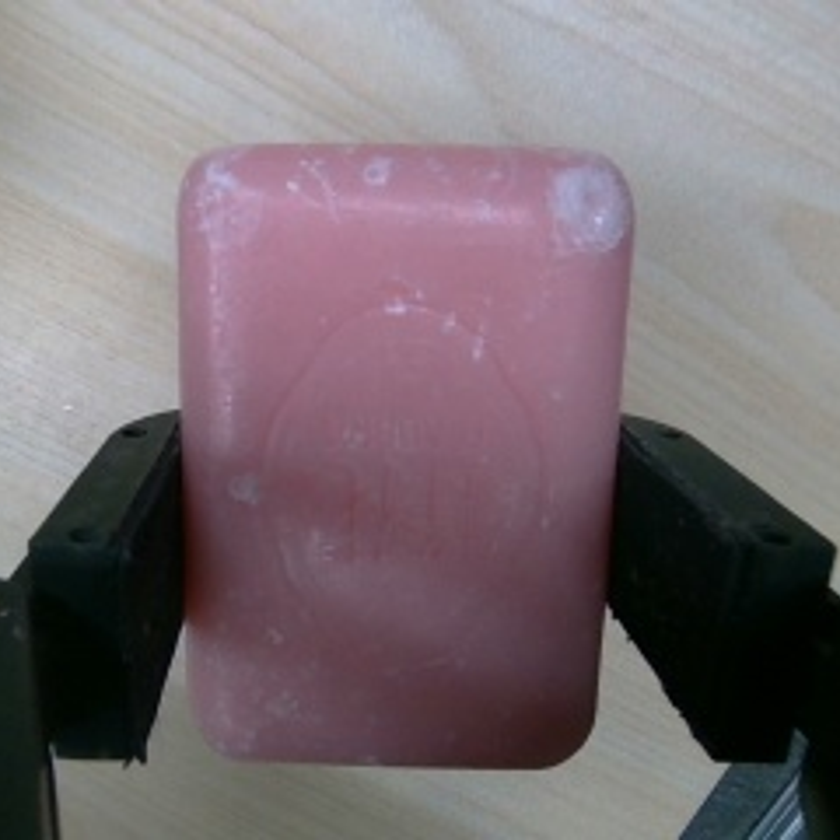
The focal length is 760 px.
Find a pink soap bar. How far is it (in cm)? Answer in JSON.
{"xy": [404, 271], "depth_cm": 8.0}
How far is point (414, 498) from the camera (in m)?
0.08
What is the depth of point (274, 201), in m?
0.08
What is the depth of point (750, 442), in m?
0.15
